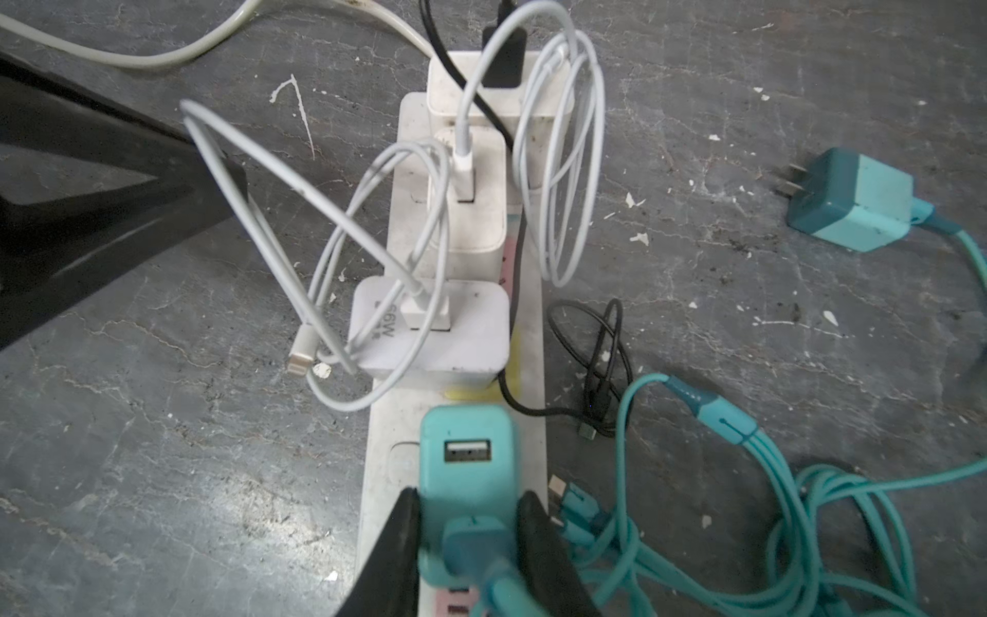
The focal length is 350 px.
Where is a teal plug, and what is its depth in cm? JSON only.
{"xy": [466, 458], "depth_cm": 9.1}
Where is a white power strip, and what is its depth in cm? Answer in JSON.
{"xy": [384, 428], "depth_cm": 15.0}
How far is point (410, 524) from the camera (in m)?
0.082
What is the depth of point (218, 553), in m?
0.164
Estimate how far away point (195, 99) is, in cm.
23.6
